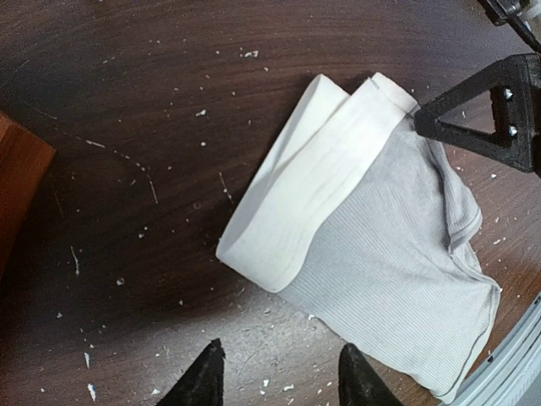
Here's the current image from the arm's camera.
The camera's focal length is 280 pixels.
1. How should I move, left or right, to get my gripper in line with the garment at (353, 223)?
right
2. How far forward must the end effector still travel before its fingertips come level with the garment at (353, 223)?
approx. 0.081 m
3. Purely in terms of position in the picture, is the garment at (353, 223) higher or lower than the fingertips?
higher
